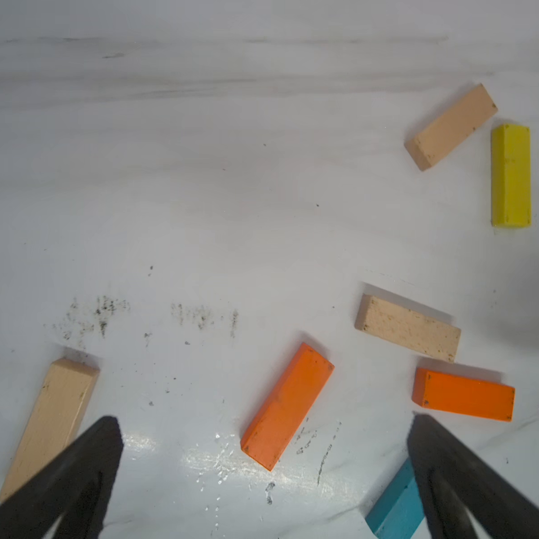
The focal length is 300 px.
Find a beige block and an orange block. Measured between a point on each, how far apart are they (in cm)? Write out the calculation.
Beige block: at (386, 320), depth ~ 24.9 cm
Orange block: at (299, 386), depth ~ 23.6 cm
Difference in the image plane ~ 8.6 cm
Depth difference = 24.9 - 23.6 = 1.3 cm
Total distance = sqrt(difference in the image plane**2 + depth difference**2) = sqrt(8.6**2 + 1.3**2) = 8.7 cm
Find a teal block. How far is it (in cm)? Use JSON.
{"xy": [395, 517], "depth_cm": 24.2}
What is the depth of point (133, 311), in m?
0.231
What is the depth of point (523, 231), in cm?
29.2
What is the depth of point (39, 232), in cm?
22.4
